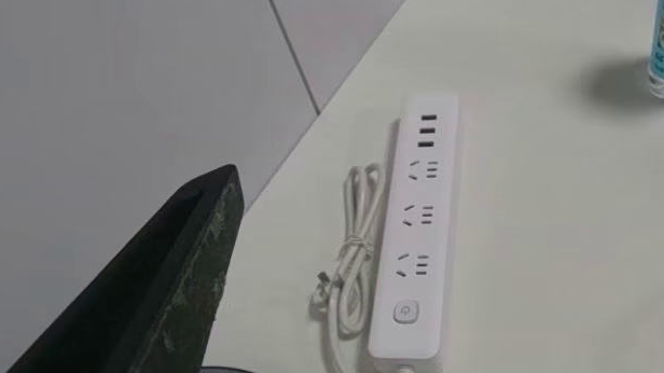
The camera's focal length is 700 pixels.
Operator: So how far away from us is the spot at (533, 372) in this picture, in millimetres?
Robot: Roughly 453 mm from the viewpoint.
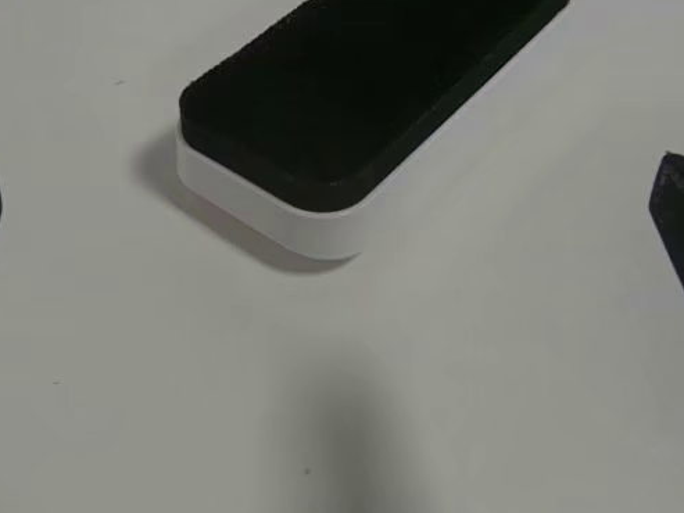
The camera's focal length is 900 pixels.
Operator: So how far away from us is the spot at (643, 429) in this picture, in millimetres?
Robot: Roughly 204 mm from the viewpoint.
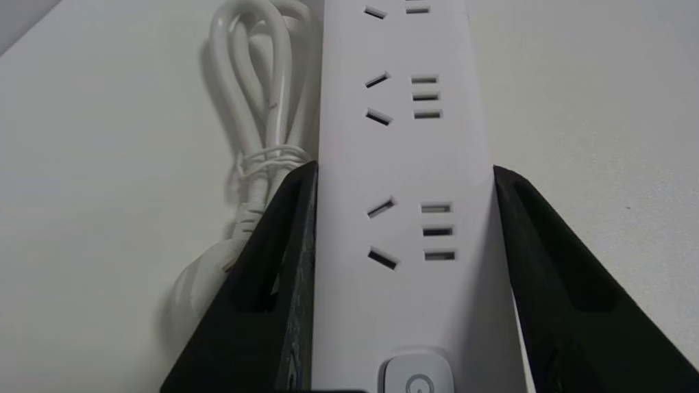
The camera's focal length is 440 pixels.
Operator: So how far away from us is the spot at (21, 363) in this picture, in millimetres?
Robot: Roughly 122 mm from the viewpoint.
